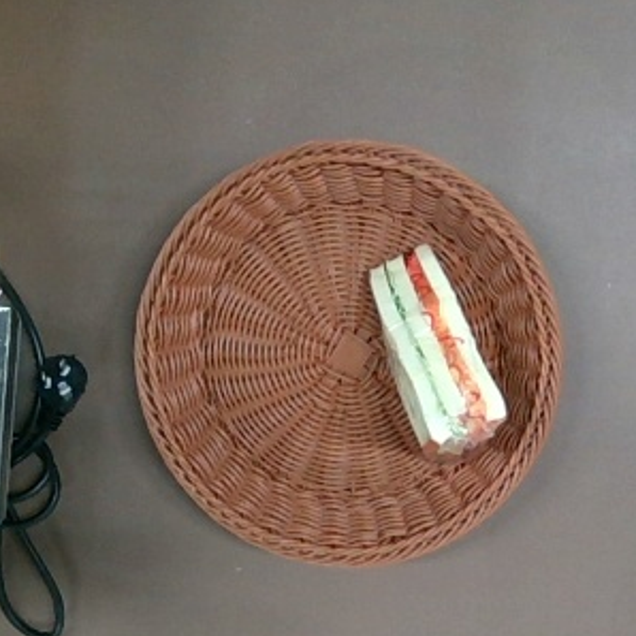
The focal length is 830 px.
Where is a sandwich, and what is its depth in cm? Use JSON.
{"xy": [436, 351], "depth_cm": 52.6}
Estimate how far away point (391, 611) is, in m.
0.660
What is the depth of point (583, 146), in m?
0.589
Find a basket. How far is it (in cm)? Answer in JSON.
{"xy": [250, 378], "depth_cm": 60.4}
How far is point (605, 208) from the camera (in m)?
0.599
